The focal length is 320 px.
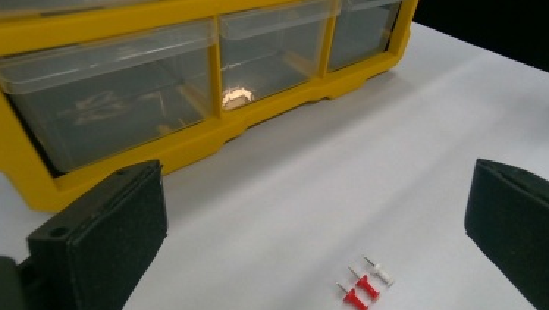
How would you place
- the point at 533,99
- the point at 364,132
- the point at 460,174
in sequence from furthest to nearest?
the point at 533,99, the point at 364,132, the point at 460,174

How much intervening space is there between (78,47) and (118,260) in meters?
0.14

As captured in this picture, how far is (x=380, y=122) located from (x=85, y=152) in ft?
0.84

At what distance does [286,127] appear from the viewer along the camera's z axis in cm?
30.1

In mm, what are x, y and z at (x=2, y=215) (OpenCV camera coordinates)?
(-177, 39, 210)

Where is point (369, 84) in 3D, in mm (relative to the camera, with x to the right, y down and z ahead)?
(112, -83, 372)

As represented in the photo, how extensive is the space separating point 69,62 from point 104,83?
2.7 centimetres

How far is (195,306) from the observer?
0.18m

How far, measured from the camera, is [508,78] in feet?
1.34

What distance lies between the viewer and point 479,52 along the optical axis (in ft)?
1.54

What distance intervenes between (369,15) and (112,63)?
0.847 feet

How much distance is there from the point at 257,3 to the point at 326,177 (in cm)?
13.8

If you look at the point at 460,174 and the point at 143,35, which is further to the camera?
the point at 460,174

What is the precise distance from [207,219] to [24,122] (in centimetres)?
11.8

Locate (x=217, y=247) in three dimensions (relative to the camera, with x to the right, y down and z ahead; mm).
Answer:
(-36, 59, 204)

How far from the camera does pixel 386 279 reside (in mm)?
191

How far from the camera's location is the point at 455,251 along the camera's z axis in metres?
0.21

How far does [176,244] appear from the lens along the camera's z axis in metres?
0.20

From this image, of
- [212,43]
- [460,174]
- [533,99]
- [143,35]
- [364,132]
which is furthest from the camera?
[533,99]

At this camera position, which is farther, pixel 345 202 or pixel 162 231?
pixel 345 202

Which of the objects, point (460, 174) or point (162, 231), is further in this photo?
point (460, 174)

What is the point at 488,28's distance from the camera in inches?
34.72

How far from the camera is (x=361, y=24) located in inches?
12.81
